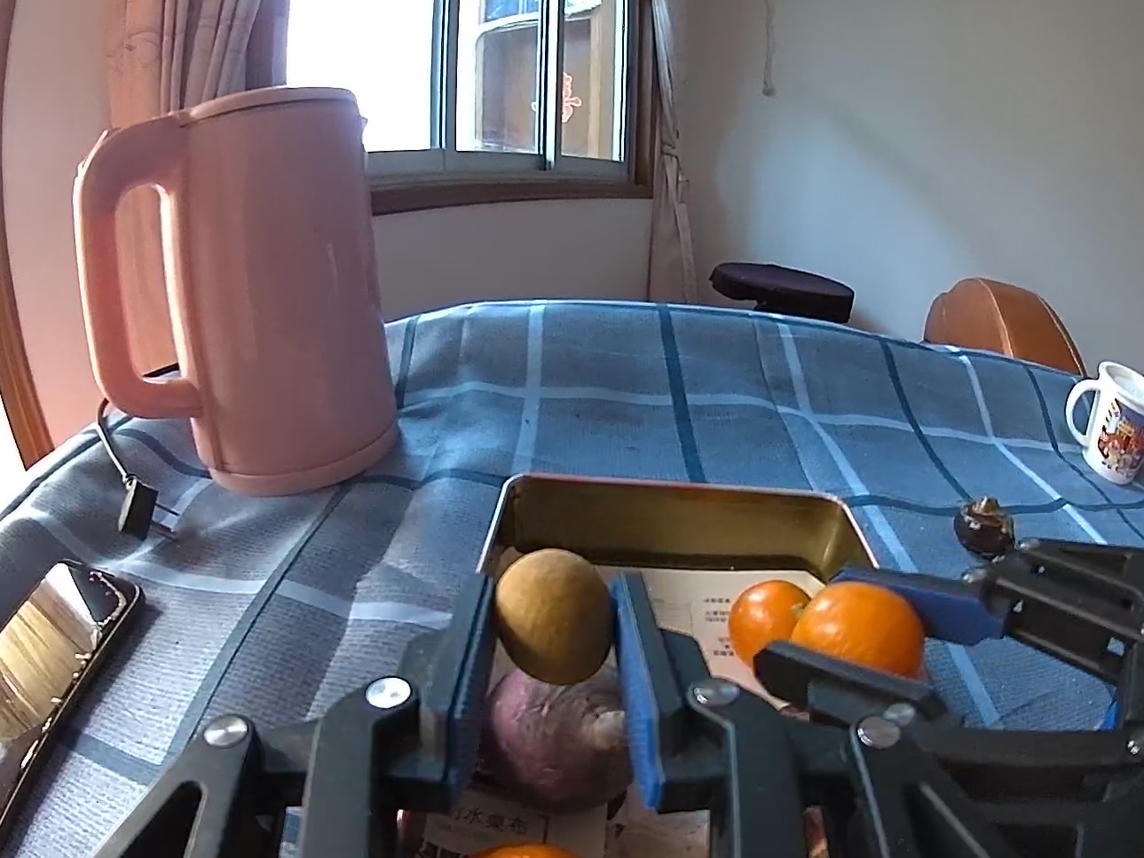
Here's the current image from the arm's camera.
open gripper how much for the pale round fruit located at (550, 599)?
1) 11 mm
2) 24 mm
2) 24 mm
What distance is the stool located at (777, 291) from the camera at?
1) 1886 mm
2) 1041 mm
1) 1886 mm
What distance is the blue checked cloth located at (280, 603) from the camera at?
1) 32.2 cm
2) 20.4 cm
2) 20.4 cm
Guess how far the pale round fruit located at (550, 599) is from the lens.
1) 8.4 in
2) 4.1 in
2) 4.1 in
